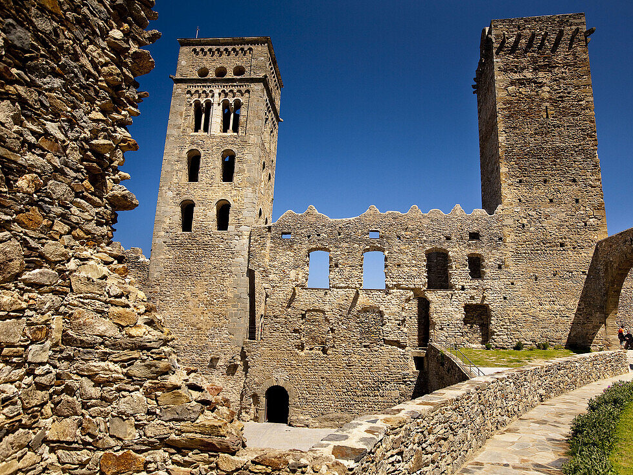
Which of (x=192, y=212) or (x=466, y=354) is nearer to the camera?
(x=466, y=354)

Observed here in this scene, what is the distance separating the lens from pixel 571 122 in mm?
18970

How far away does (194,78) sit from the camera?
21.6 meters

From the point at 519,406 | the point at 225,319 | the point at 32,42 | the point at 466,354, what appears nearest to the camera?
the point at 32,42

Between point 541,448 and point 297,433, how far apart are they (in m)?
10.8

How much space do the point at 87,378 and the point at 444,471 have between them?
484 cm

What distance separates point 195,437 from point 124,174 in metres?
2.83

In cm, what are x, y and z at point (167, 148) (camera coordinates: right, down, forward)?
(-768, -461, 2048)

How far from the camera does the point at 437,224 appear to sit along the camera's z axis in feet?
60.0

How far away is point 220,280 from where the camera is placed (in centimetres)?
1835

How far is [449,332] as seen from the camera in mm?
17126

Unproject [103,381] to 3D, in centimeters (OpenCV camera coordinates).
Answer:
(-192, 130, 359)

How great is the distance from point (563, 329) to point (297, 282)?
38.9 feet

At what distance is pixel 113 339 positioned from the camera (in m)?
3.67

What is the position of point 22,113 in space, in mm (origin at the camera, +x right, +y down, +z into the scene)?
(-2442, -1033, 3323)

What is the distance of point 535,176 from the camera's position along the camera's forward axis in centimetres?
1862

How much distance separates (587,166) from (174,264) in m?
20.1

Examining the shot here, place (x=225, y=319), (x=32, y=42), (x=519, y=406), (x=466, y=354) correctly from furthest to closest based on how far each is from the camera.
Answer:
1. (x=225, y=319)
2. (x=466, y=354)
3. (x=519, y=406)
4. (x=32, y=42)

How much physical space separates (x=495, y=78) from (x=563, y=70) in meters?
3.35

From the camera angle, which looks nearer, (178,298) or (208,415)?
(208,415)

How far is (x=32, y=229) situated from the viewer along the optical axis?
10.9 feet

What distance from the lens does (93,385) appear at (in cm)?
356

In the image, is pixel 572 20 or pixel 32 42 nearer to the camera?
pixel 32 42
